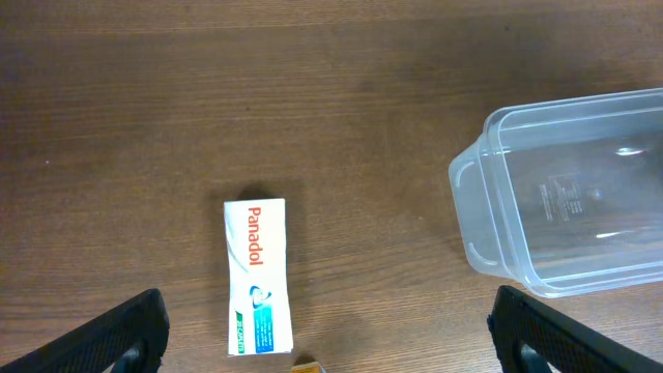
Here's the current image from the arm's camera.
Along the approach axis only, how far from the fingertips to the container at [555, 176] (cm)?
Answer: 23.7 cm.
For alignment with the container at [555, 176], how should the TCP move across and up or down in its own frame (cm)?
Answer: Right by 22.6 cm, down by 6.6 cm.
